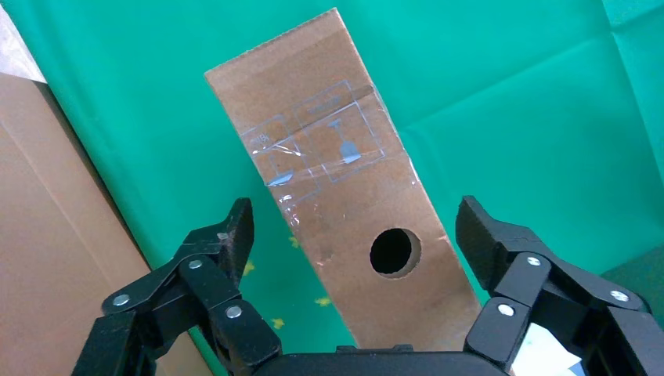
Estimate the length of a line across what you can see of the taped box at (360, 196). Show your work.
Actual size ≈ 5.2 cm
Endpoints: (292, 230), (414, 170)
Apparent size = √((414 − 292)² + (230 − 170)²) = 136 px
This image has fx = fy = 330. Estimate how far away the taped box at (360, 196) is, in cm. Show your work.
Depth = focal length × actual size ÷ apparent size = 330 × 5.2 ÷ 136 = 12.6 cm
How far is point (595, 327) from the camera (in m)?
0.094
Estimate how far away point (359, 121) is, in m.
0.125
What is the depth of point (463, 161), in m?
0.234
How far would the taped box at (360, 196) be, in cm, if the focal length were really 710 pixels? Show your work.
Depth = focal length × actual size ÷ apparent size = 710 × 5.2 ÷ 136 = 27.1 cm
